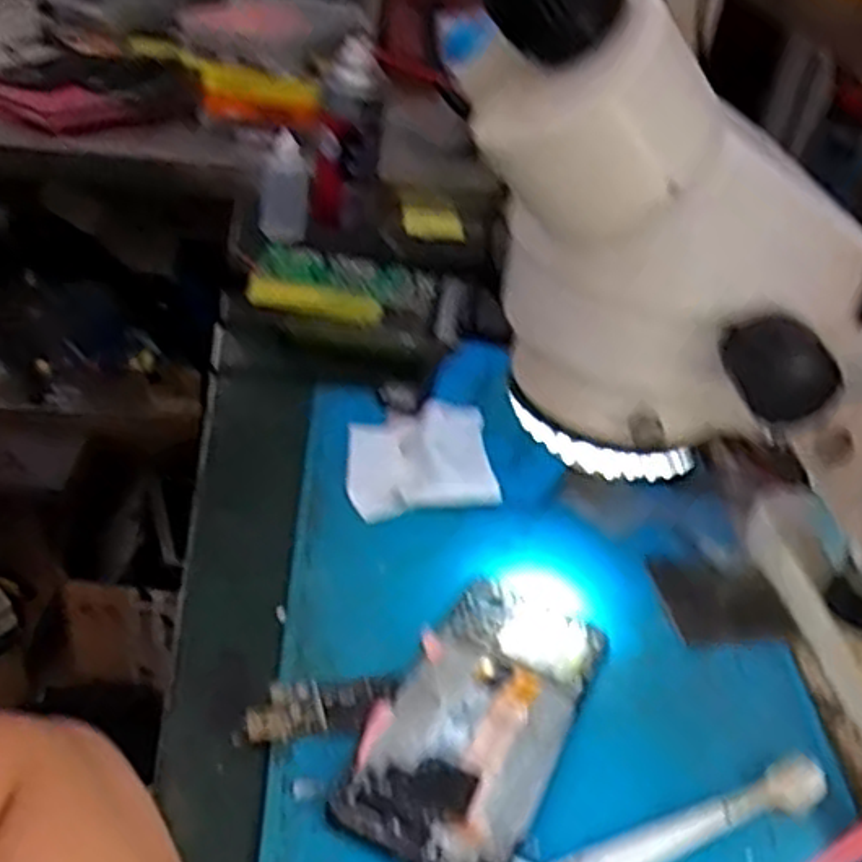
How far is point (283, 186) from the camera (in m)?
0.781
